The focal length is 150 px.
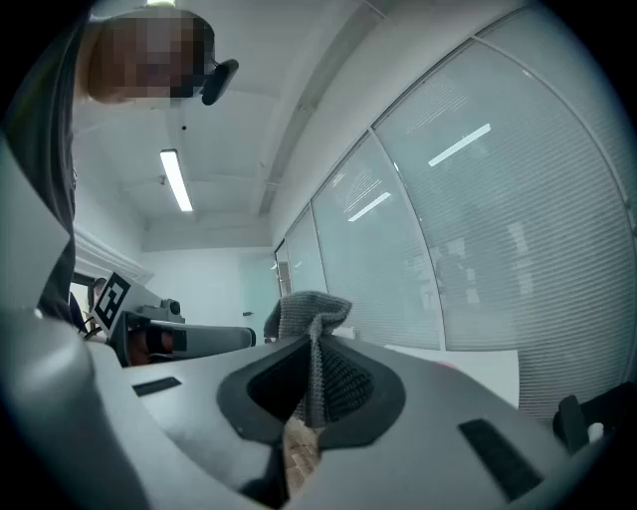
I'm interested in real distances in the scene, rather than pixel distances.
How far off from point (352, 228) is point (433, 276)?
683 millimetres

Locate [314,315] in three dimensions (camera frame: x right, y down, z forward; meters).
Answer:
(-0.004, 0.047, 0.112)

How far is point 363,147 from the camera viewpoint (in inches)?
39.81

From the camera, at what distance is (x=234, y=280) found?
2539 millimetres

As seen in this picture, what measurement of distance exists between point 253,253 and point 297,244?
129.0 cm

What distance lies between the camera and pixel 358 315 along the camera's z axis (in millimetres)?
1133

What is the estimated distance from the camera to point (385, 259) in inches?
36.70

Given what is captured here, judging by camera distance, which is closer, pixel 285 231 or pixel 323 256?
pixel 323 256

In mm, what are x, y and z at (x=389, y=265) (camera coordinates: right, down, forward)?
(451, 64, 905)

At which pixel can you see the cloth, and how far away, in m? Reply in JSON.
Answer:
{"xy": [313, 311], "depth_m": 0.114}

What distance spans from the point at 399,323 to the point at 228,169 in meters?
2.901

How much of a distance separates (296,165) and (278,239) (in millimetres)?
1344

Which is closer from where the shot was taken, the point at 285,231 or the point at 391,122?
the point at 391,122

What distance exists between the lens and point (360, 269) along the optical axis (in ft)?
3.658

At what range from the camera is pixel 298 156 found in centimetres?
196.5

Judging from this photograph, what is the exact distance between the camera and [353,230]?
1.169 meters

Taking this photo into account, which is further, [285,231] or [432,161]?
[285,231]

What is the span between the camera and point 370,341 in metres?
1.030
